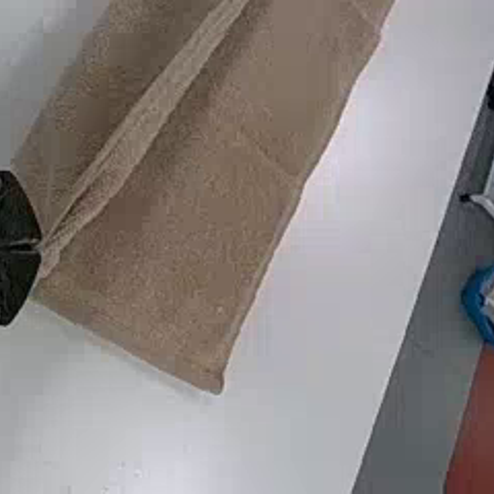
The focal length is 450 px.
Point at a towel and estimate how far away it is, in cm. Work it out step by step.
Location: (169, 155)
Endpoints: (58, 88), (299, 196)
Size in pixels = √((299 − 58)² + (196 − 88)²) = 264 px
Real size ≈ 21.4 cm
Distance from the camera = focal length × real size ÷ size in pixels = 450 × 21.4 ÷ 264 = 36.5 cm
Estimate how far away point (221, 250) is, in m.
0.354
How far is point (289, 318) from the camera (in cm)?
38.5
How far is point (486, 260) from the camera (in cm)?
194.8
